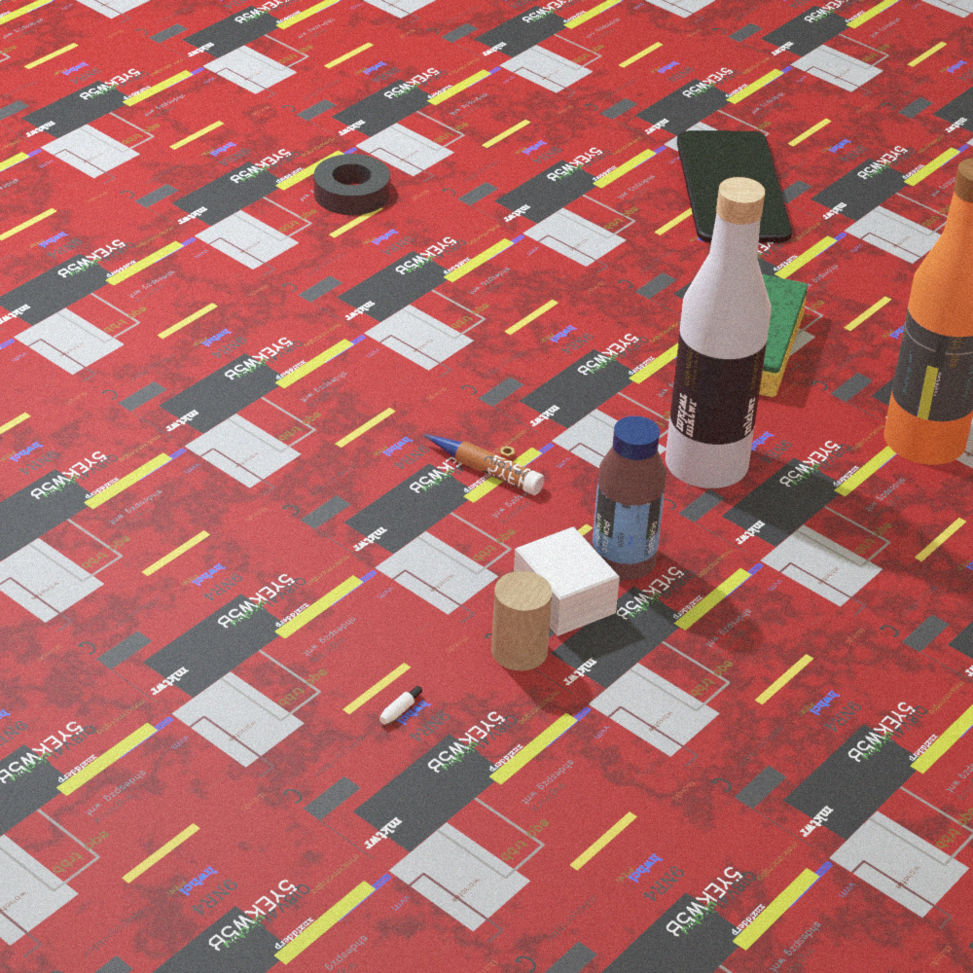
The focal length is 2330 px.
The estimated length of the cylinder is 0.06 m.
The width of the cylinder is 0.04 m.
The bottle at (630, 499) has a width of 0.04 m.
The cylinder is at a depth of 1.47 m.
